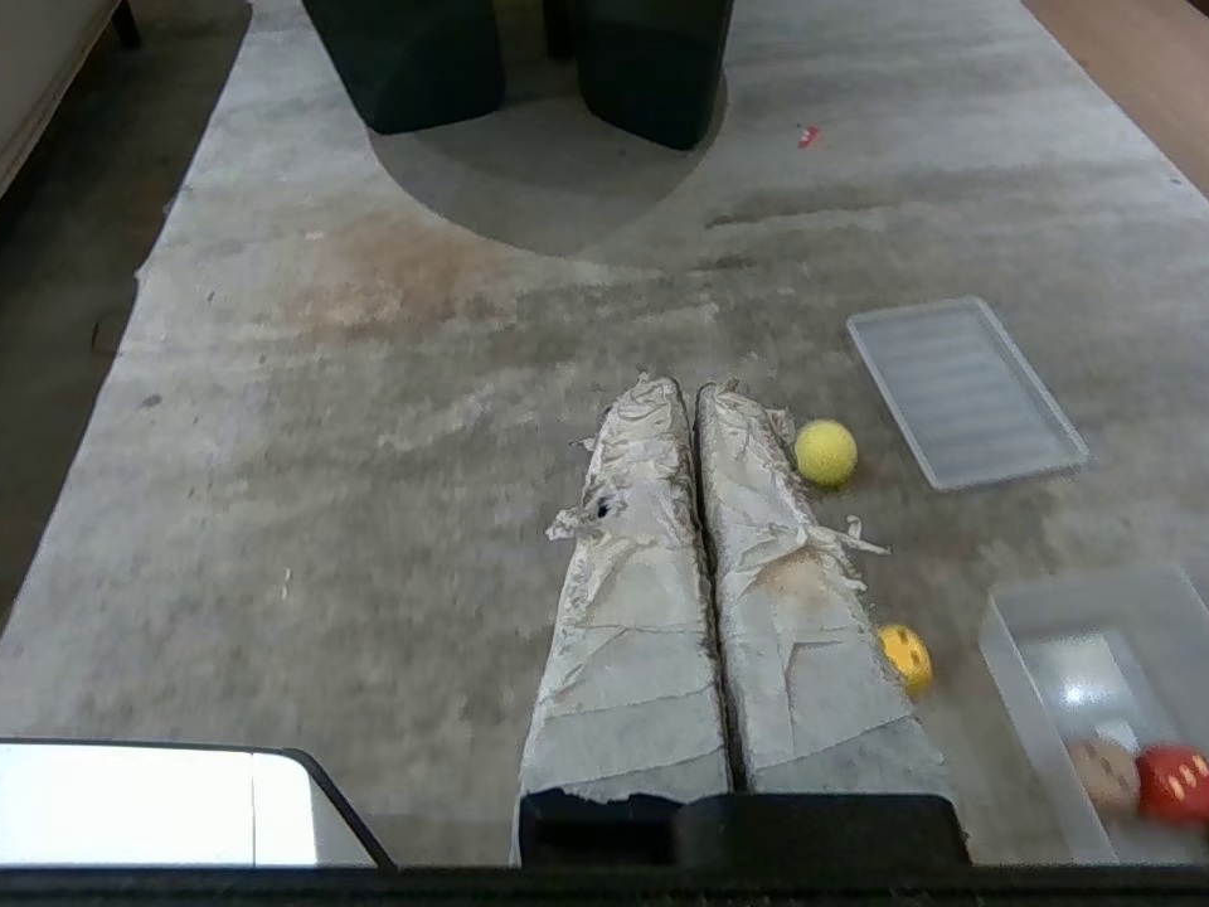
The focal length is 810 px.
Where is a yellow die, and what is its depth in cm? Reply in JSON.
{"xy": [914, 650], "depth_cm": 70.5}
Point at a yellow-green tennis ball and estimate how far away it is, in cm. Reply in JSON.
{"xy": [825, 445], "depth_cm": 84.2}
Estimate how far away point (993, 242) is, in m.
1.117
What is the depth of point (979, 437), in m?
0.905
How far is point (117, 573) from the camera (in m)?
0.851
